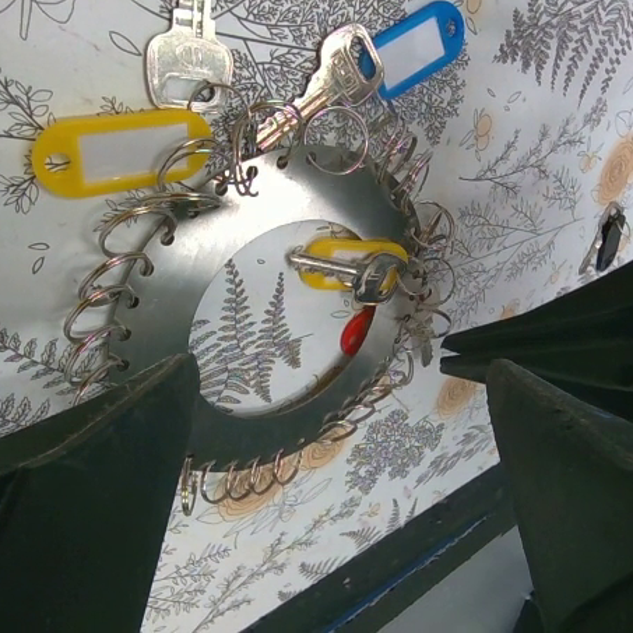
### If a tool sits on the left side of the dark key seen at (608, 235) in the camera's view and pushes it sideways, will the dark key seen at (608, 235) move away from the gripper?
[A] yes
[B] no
A

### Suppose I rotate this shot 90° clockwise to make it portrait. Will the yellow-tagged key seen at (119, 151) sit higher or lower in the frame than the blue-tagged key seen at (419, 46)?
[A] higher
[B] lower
A

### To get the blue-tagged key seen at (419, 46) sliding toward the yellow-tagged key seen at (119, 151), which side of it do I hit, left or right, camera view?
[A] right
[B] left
A

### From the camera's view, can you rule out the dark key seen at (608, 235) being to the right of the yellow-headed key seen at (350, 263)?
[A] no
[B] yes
A

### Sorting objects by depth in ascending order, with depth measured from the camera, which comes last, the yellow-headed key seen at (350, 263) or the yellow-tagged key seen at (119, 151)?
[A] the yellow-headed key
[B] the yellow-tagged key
A

